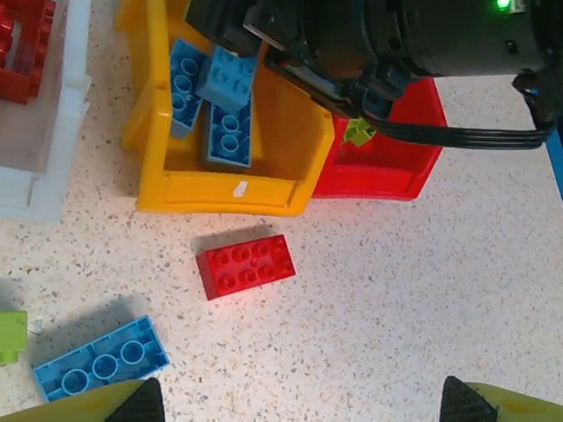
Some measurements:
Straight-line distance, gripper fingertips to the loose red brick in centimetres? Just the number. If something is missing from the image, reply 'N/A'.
22.4
